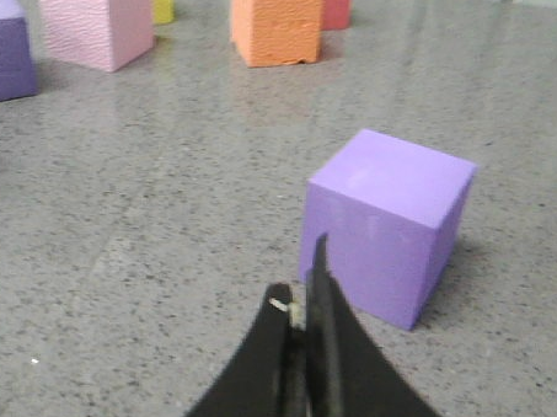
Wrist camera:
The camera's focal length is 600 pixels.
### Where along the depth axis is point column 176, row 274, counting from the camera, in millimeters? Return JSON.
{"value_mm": 296}

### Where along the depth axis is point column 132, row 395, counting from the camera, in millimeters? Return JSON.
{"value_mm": 243}

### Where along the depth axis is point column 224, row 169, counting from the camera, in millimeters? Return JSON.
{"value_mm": 372}

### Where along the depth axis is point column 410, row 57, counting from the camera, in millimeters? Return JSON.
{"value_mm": 539}

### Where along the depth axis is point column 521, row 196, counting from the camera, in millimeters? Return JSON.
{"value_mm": 370}

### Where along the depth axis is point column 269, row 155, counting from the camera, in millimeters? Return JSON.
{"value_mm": 389}

